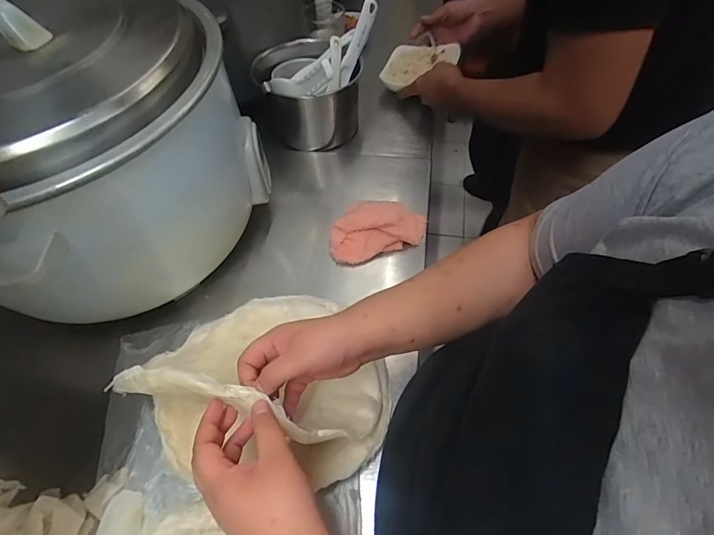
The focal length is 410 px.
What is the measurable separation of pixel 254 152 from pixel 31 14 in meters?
0.265

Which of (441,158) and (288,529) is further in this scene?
(441,158)

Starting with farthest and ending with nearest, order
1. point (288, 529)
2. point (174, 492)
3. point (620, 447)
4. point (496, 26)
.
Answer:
point (496, 26)
point (174, 492)
point (288, 529)
point (620, 447)

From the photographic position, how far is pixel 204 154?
20.92 inches

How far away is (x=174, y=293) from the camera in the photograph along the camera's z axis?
0.552 meters

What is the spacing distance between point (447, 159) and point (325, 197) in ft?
4.037

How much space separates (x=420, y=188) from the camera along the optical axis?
0.692 metres

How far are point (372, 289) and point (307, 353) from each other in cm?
23.4

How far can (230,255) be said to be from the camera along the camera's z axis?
1.976 ft

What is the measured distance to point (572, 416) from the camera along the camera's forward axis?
0.716ft

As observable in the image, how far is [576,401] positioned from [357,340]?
194 millimetres

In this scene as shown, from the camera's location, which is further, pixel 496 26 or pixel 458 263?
pixel 496 26

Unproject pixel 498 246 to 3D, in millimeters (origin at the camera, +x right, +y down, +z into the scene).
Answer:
(143, -21, 409)

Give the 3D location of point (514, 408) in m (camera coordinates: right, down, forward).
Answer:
(0.097, 0.086, 0.249)

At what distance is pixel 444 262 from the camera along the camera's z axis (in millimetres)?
417

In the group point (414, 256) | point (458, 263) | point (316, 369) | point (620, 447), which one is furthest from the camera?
point (414, 256)

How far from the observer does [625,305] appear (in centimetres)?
21.4

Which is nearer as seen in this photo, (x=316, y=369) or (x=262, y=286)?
(x=316, y=369)

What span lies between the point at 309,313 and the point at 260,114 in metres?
0.385

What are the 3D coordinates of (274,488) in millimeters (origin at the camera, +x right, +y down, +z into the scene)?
(-60, 161, 296)

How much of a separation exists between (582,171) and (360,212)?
0.338 m

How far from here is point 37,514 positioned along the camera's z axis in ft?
1.395

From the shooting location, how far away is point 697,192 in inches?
8.26
